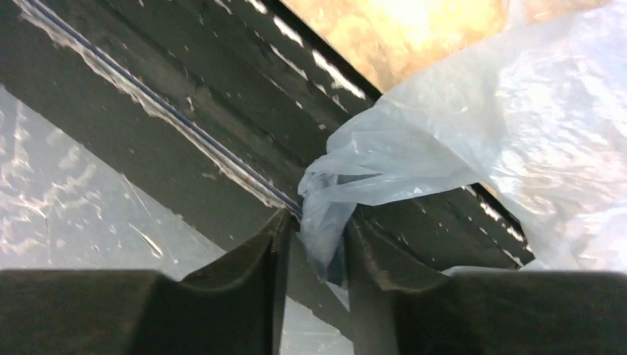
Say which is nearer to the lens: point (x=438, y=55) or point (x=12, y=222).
Point (x=438, y=55).
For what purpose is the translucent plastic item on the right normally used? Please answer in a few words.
Holding or carrying items
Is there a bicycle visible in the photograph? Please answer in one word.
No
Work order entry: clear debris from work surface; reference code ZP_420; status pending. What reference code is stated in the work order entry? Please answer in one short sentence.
The reference code is ZP_420.
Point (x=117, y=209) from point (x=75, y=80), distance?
~7.0 cm.
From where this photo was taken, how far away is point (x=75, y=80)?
~14.1 cm.
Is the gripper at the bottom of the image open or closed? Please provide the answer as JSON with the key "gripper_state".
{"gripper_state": "closed"}
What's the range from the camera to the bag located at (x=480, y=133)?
~11.6 cm.
